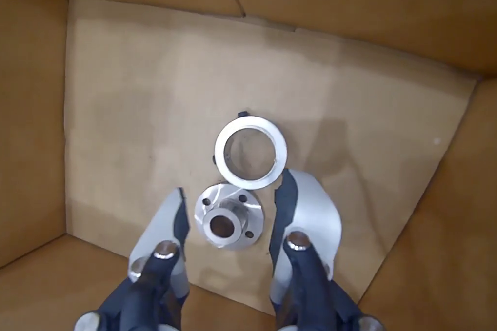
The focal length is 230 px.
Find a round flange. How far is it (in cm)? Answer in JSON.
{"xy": [228, 213], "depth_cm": 16.6}
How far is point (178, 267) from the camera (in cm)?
8.6
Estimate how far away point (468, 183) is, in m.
0.115
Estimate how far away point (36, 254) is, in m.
0.211
